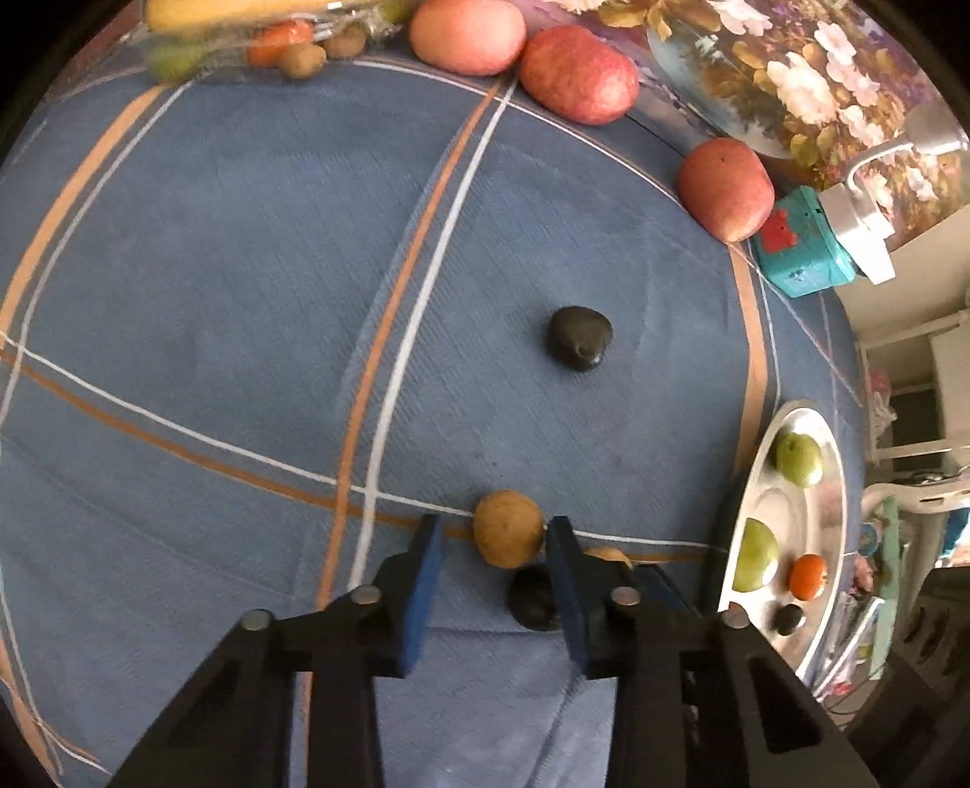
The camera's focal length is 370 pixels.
Is the dark fruit @ column 577, row 337 narrow enough to fit between fingers with a 0.05m opening?
A) Yes
B) No

A

In image coordinates, must the brown round fruit @ column 507, row 526 move up or down to reach the dark fruit @ column 577, row 337?
A) down
B) up

B

